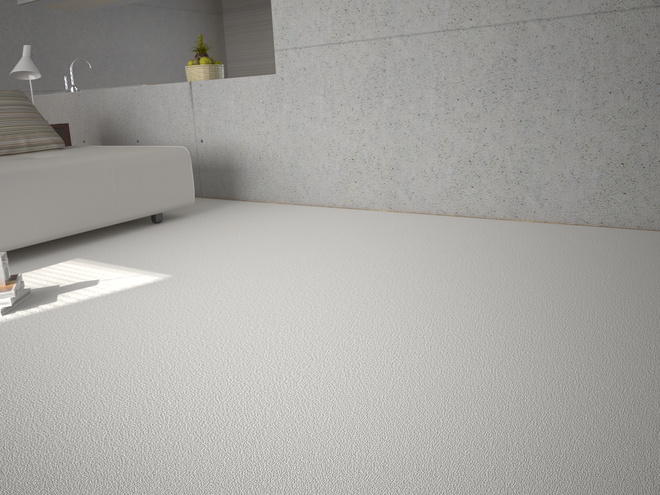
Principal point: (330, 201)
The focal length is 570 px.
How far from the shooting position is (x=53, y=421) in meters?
1.54

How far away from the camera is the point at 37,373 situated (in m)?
1.83

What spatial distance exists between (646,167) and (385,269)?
5.25ft

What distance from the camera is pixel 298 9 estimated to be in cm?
415

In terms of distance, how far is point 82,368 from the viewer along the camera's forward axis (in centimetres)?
184

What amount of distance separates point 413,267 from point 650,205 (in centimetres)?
146

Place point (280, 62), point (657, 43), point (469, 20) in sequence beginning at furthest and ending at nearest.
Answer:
point (280, 62) > point (469, 20) > point (657, 43)

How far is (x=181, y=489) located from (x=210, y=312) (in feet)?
3.50

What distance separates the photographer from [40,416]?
157cm

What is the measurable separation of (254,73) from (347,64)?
5993 millimetres

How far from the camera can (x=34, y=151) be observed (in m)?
4.38

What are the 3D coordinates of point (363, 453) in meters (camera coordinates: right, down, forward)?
(0.08, 0.59, 1.33)

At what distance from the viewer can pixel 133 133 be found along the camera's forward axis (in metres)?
5.42

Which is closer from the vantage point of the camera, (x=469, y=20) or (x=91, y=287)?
(x=91, y=287)

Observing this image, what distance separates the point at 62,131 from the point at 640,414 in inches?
194

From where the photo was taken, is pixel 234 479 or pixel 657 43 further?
pixel 657 43

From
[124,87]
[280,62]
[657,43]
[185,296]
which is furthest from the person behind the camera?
[124,87]

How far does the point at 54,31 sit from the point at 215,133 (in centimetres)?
397

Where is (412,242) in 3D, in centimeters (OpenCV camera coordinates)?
(46, 23, 316)

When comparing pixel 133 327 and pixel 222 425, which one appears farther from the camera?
pixel 133 327

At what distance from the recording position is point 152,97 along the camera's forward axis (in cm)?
519

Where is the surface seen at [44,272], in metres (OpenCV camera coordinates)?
(-1.48, 0.37, 2.96)

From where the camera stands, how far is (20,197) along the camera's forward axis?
10.3 feet
